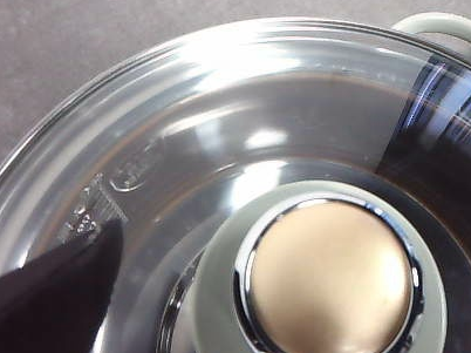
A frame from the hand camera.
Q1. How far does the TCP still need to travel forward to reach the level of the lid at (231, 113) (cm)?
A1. I'd say 10.5 centimeters.

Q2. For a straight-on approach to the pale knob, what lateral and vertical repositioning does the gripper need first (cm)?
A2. Shift 0.7 centimeters to the right and 0.7 centimeters down.

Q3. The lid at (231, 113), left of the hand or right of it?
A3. Should be left.

